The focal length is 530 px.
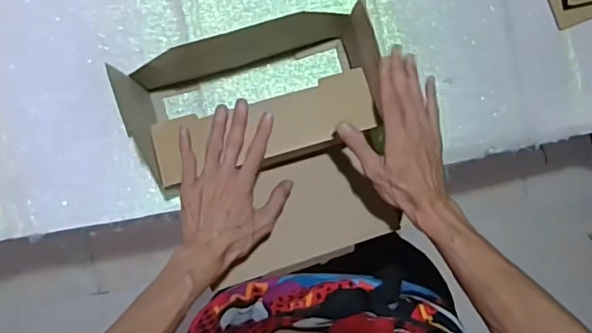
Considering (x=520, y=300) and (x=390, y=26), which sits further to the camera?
(x=390, y=26)

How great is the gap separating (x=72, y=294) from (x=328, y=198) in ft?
3.60

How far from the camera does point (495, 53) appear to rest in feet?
2.48

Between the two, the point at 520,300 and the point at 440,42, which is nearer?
the point at 520,300

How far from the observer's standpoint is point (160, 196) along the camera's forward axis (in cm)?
74.5

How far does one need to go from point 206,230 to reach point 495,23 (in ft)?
1.64

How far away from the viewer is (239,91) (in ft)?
2.43

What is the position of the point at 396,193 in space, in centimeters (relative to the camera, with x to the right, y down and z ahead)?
(11.4, 3.1, 59.2)

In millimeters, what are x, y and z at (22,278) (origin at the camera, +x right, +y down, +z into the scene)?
(-756, 312, 1527)

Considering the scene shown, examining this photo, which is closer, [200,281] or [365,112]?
[200,281]

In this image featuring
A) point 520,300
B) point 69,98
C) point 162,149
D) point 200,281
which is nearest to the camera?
point 520,300

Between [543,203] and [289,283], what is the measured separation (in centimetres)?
114.8

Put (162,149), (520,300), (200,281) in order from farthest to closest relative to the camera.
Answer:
(162,149), (200,281), (520,300)

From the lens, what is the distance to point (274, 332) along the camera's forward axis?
45.0 cm

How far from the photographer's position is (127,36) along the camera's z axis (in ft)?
2.40

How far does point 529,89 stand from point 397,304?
39.3 centimetres

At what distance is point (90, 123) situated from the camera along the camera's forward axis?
72.1cm

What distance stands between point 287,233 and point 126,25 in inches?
13.92

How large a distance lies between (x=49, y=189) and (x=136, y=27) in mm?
244

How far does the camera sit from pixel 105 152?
0.72 metres

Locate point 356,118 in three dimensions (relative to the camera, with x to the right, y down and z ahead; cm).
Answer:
(7.5, -5.7, 64.4)

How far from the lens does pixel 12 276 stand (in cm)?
152.1

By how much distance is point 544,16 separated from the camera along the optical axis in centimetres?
74.7
